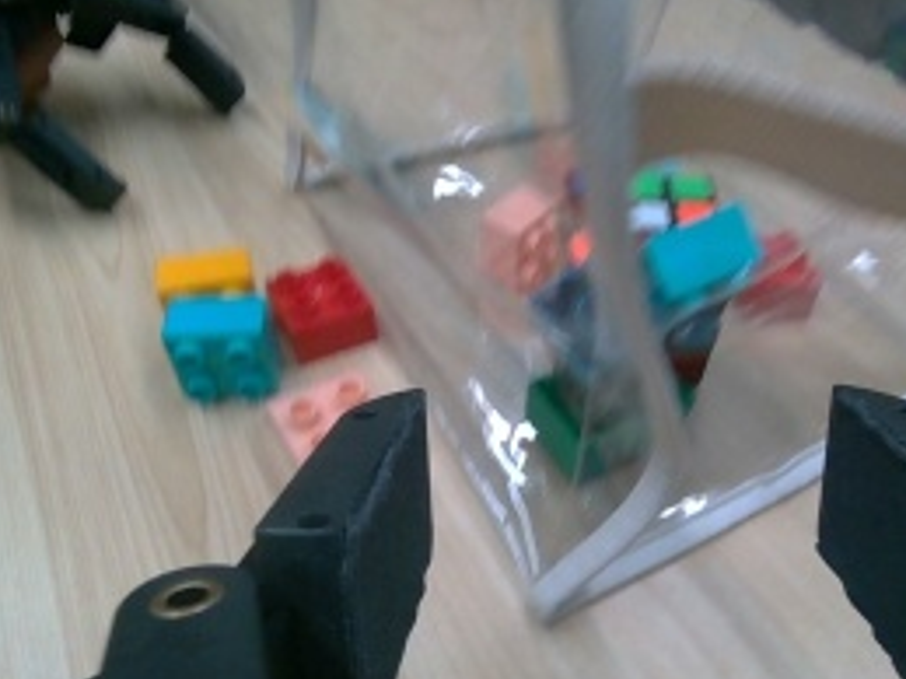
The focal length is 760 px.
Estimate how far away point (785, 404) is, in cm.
29.1
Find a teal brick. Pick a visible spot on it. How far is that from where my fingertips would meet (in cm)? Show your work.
Where the fingertips would meet: pixel (626, 433), depth ≈ 11.2 cm
Teal brick: pixel (218, 334), depth ≈ 24.7 cm
Ahead = object depth - fingertip depth = 24.7 - 11.2 = 13.5 cm
Right of the fingertips ≈ -12.2 cm
Down from the fingertips ≈ -2.4 cm
Distance = sqrt(ahead^2 + right^2 + down^2) = sqrt(13.5^2 + (-12.2)^2 + (-2.4)^2) = 18.4 cm
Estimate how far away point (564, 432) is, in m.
0.25
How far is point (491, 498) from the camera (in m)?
0.25
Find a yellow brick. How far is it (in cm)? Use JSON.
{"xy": [208, 274], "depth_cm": 26.4}
